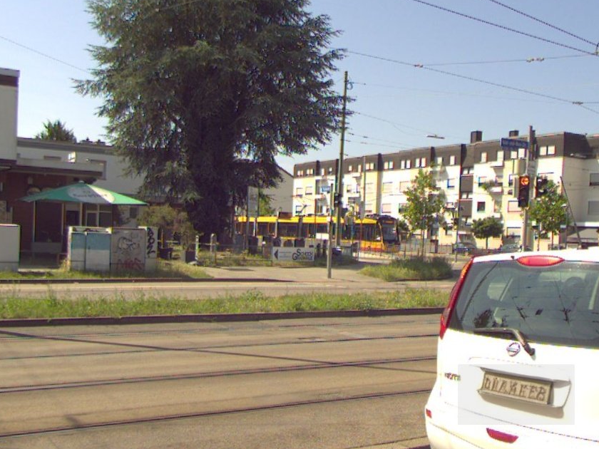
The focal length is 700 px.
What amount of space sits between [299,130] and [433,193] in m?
43.7

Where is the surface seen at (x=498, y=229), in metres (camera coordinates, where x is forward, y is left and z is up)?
(78.85, -21.84, -0.57)

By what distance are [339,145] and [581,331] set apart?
1679 inches

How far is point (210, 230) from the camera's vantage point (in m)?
34.0

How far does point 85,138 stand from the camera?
57485 mm

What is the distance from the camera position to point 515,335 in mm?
3726

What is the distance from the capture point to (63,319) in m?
10.3

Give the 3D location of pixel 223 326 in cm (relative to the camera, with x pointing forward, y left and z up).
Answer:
(1064, 117, -150)

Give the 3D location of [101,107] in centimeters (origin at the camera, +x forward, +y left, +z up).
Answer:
(3993, 1138, 639)

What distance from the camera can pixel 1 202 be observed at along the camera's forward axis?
2788 cm

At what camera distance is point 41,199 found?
29.9m

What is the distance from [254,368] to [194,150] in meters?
31.0

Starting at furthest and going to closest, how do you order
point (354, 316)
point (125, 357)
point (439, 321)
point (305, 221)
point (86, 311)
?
1. point (305, 221)
2. point (354, 316)
3. point (86, 311)
4. point (125, 357)
5. point (439, 321)

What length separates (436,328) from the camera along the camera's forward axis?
419 centimetres

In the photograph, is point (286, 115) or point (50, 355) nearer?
point (50, 355)

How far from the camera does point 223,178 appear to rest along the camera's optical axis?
38033 mm

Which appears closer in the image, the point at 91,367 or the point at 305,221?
the point at 91,367

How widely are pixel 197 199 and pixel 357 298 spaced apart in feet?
81.3

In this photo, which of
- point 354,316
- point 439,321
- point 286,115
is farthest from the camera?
point 286,115

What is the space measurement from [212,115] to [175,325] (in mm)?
27402

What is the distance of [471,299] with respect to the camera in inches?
167

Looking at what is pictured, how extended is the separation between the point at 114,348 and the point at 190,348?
3.02ft

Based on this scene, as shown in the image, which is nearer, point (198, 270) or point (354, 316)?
point (354, 316)
